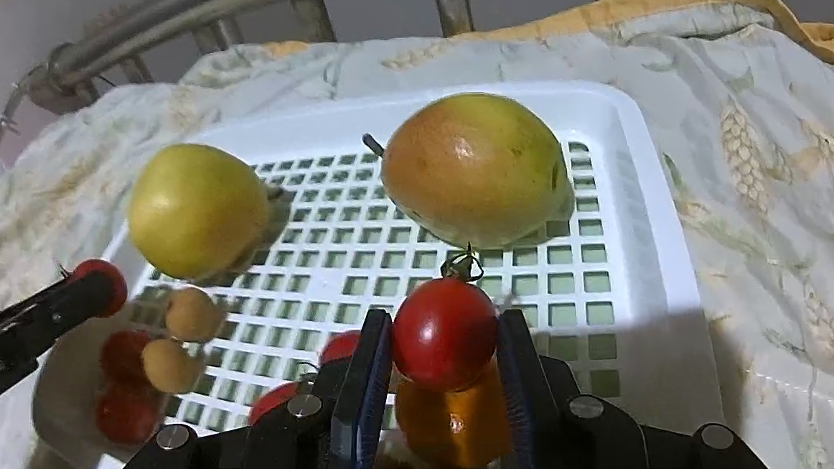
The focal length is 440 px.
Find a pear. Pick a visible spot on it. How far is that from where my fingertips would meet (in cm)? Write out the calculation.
Where the fingertips would meet: at (443, 332), depth ≈ 12.9 cm
Pear: at (476, 169), depth ≈ 16.4 cm
Ahead = object depth - fingertip depth = 16.4 - 12.9 = 3.5 cm
Right of the fingertips ≈ 1.3 cm
Down from the fingertips ≈ -5.2 cm
Distance = √(ahead² + right² + down²) = √(3.5² + 1.3² + (-5.2)²) = 6.4 cm
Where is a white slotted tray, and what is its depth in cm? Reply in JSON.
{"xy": [604, 292], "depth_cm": 17.4}
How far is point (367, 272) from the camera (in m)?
0.208
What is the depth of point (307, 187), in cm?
26.3
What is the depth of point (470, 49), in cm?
34.0
